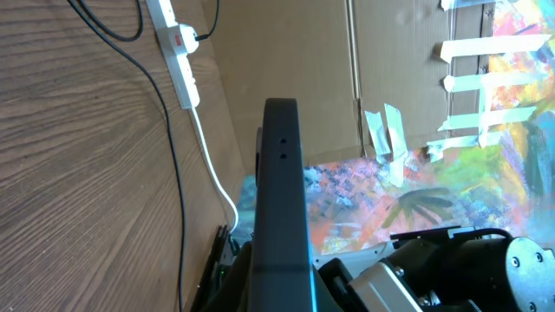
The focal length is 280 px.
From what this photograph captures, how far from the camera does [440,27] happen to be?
2.859 feet

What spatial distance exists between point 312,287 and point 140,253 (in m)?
0.35

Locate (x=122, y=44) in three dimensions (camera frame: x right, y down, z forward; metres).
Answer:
(-0.218, -0.157, 0.392)

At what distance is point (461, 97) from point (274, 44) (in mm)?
663

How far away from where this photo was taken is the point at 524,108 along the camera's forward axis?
97.7cm

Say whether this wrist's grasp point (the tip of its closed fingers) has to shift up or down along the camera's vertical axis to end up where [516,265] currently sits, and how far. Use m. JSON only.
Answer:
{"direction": "down", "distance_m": 0.039}

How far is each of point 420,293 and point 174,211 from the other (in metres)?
0.37

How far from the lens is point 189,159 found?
553 millimetres

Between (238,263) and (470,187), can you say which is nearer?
(238,263)

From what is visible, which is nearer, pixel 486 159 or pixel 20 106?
pixel 20 106

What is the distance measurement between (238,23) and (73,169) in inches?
29.14

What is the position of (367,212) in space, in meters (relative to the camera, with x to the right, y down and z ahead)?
(0.366, 0.232, 1.157)

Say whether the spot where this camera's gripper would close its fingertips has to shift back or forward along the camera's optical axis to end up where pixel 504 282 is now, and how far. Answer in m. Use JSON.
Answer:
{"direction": "forward", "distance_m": 0.081}

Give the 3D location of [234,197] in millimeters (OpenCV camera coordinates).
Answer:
(-129, 121, 837)

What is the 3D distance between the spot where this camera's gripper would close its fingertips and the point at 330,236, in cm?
116.5

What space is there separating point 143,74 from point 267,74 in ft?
1.79

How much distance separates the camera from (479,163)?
105.8 centimetres

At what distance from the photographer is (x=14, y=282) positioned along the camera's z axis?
20.3 cm

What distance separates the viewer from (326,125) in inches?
39.29

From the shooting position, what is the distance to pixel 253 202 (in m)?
1.10

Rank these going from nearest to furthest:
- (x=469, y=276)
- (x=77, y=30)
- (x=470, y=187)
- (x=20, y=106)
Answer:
(x=469, y=276)
(x=20, y=106)
(x=77, y=30)
(x=470, y=187)

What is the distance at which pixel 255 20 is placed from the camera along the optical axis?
87.0 cm

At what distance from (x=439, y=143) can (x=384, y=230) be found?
42.2 centimetres

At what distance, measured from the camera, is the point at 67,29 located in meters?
0.29

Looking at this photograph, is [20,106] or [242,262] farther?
[20,106]

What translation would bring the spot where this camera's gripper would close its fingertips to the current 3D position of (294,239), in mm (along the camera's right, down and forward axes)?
(5, -13, -25)

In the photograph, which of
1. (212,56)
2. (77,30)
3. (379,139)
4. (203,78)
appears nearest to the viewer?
(77,30)
